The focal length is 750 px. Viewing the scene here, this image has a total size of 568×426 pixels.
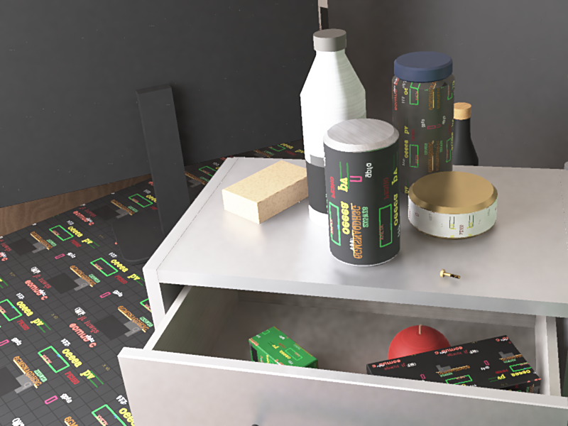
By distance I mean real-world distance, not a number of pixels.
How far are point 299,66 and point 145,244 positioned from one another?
1.366ft

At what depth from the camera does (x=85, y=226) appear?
1.434 meters

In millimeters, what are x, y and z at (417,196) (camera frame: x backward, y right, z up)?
(-725, 128, 16)

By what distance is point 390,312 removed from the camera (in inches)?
33.42

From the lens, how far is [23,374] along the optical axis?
1062 mm

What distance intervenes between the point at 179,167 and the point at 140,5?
0.910ft

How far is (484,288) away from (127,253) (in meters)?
0.802

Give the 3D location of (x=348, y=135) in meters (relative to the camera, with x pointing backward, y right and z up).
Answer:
(-0.648, 0.056, 0.067)

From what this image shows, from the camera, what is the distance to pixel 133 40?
1.208 metres

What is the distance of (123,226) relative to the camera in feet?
4.594

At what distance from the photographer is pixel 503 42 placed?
4.724ft

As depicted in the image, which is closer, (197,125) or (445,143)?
(445,143)

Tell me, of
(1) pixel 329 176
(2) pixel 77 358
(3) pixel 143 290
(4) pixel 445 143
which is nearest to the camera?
(1) pixel 329 176

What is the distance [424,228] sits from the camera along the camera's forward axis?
2.367 feet

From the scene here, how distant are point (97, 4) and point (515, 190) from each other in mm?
715

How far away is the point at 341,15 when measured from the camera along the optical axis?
5.776ft

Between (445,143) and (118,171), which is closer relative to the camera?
(445,143)

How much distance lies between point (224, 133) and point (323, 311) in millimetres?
553

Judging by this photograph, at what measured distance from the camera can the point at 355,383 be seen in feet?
1.897

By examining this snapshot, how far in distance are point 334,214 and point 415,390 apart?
0.178 meters

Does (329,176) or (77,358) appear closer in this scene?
(329,176)

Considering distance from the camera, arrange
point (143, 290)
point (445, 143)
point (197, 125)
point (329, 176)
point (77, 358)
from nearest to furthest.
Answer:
point (329, 176) → point (445, 143) → point (77, 358) → point (143, 290) → point (197, 125)

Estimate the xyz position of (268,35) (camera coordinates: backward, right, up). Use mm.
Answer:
(-1286, -26, 302)
